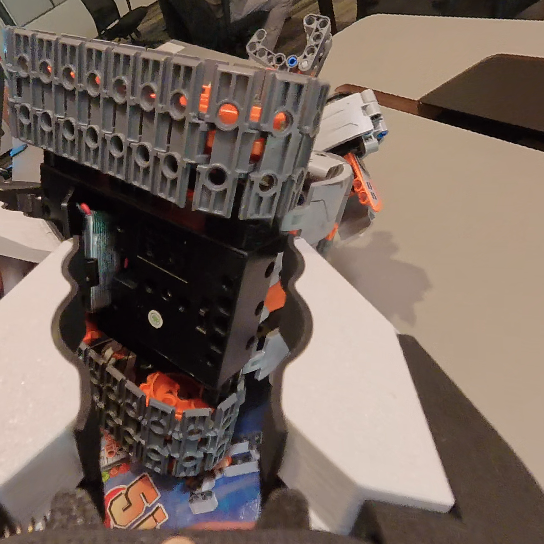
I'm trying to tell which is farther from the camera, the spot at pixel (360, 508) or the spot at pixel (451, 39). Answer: The spot at pixel (451, 39)
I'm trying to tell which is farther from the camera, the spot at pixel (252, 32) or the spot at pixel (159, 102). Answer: The spot at pixel (252, 32)
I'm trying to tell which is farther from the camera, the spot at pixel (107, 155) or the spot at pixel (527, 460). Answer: The spot at pixel (527, 460)
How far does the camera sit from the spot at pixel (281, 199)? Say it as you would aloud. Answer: One hundred twenty-four millimetres
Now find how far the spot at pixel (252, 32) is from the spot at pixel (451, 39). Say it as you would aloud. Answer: Two thousand nine hundred forty-two millimetres
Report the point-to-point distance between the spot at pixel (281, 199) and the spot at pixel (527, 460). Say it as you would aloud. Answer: One hundred eighty-five millimetres
